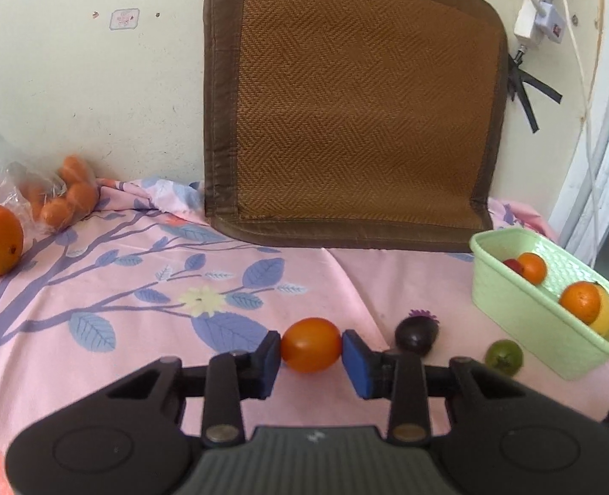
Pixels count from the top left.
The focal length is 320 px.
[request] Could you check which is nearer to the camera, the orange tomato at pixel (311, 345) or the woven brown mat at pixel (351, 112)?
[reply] the orange tomato
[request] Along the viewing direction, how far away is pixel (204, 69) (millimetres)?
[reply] 287 millimetres
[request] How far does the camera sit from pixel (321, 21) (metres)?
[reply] 0.27 metres
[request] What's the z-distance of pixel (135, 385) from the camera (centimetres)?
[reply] 8 centimetres
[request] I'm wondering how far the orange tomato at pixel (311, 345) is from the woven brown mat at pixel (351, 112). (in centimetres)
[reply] 28 centimetres
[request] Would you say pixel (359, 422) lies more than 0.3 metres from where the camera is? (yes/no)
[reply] no
